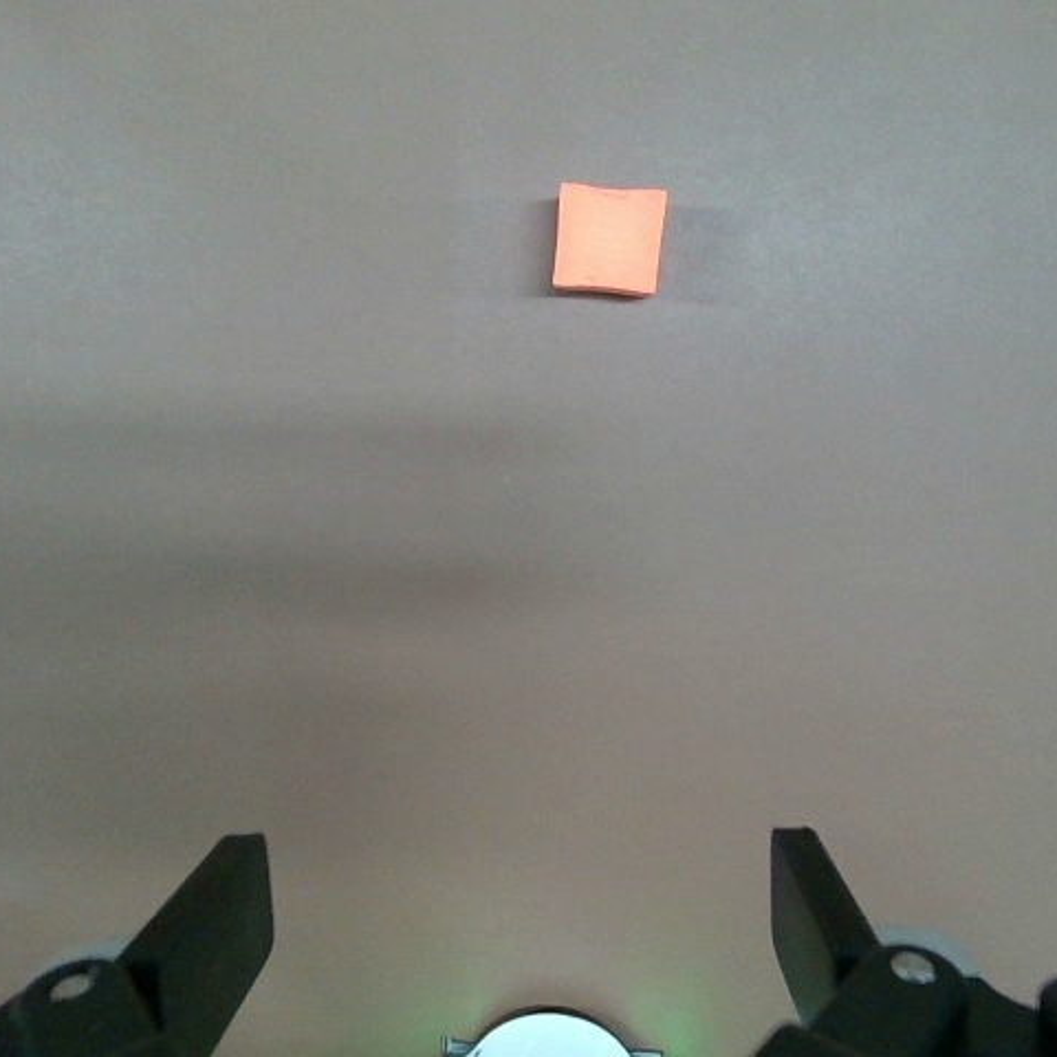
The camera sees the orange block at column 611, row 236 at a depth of 51.6 cm.
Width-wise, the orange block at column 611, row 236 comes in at 6.4 cm.
